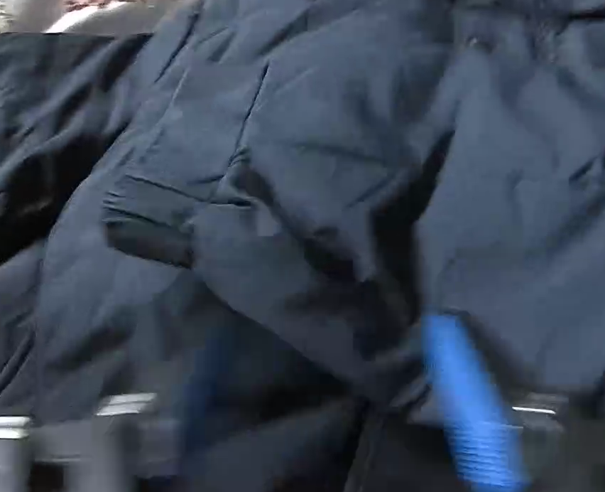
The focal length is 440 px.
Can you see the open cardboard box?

no

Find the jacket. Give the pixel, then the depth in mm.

(x=555, y=140), 156 mm

